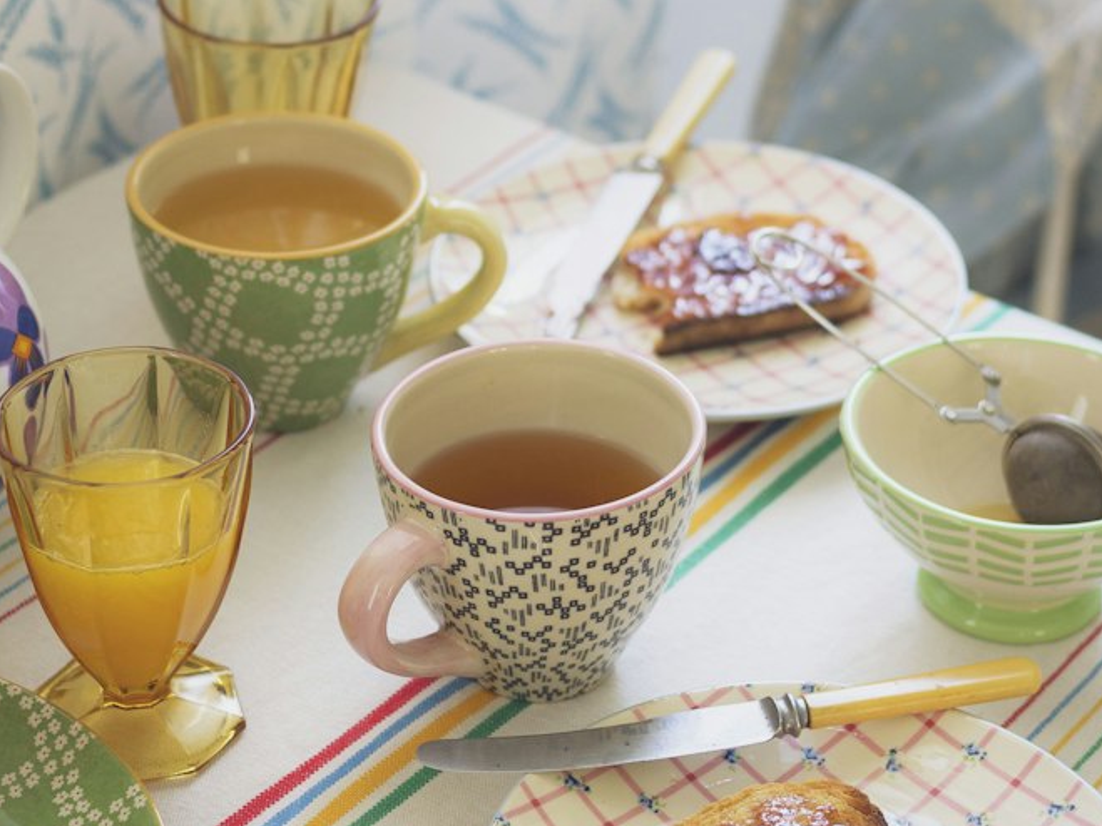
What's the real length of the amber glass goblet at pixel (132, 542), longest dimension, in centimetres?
12

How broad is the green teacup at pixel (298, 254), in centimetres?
12

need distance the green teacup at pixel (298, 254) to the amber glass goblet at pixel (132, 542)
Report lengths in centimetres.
14

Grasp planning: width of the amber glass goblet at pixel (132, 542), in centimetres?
6

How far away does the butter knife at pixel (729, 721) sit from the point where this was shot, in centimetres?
98

